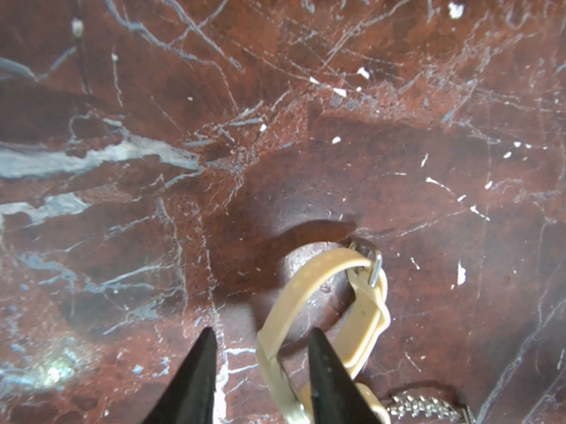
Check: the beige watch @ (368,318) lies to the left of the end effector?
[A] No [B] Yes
A
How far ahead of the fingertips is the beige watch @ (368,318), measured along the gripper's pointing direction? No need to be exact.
15 mm
